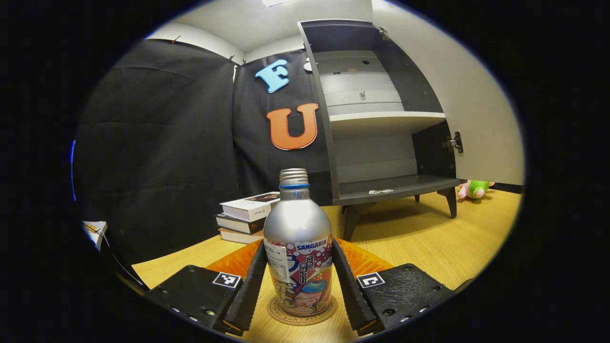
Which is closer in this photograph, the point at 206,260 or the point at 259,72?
the point at 206,260

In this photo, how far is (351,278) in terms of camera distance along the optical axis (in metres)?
0.067

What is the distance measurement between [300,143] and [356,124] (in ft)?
1.511

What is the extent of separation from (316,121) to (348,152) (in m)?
0.317

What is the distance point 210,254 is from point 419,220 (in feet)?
2.019

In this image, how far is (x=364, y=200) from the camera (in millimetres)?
307

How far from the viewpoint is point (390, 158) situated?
51.3 centimetres

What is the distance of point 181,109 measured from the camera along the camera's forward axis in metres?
0.590

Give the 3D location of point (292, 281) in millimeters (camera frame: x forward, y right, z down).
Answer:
(96, -9, 103)

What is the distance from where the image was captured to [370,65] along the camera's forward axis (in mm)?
521

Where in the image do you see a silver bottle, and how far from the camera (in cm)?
(298,247), 9.7 cm

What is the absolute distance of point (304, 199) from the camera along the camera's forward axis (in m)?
0.122

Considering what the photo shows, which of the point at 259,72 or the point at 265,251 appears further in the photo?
the point at 259,72

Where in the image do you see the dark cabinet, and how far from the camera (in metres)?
(381, 119), 0.297 metres

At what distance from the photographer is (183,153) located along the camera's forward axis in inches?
24.48

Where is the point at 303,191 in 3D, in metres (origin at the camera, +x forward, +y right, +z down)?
(0.123, 0.000, 0.018)

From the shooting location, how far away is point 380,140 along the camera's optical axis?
513mm

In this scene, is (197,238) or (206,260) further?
(197,238)

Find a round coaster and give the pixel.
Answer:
(279, 312)

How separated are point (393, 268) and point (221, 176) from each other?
915 millimetres
